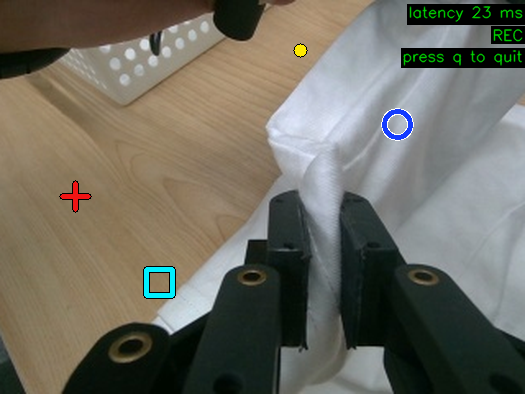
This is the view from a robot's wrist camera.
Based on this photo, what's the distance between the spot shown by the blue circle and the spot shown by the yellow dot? That's roughly 23 cm.
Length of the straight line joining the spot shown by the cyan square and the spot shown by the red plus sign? Around 11 cm, point to point.
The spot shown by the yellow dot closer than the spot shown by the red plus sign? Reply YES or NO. NO
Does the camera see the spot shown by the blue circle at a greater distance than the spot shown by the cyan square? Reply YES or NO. NO
